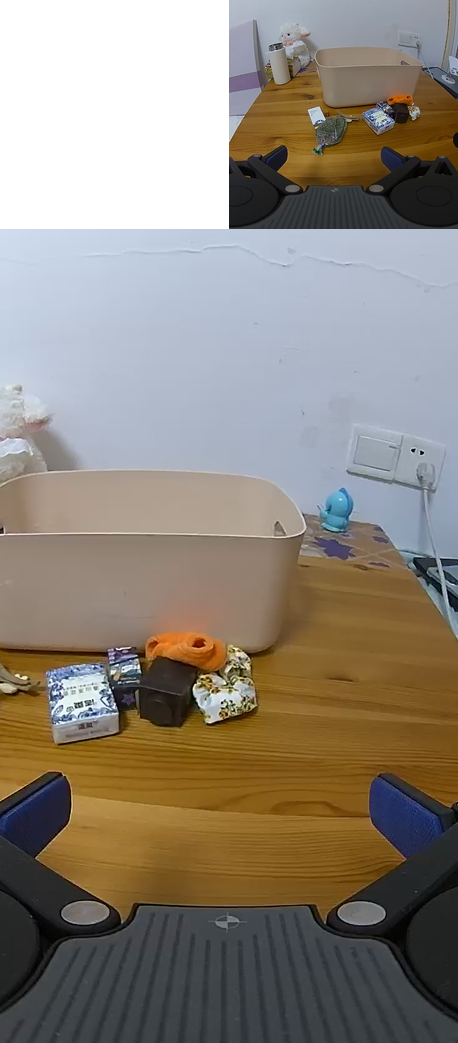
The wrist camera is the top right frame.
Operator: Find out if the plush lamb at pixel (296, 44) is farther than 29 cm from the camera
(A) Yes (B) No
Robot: (A) Yes
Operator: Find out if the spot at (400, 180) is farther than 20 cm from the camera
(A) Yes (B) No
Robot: (B) No
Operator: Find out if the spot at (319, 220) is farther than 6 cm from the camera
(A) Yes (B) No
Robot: (B) No
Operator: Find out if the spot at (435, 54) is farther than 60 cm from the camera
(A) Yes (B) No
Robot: (A) Yes
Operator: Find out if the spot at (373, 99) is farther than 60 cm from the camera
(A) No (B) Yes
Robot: (A) No
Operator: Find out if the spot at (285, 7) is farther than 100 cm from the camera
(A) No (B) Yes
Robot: (A) No
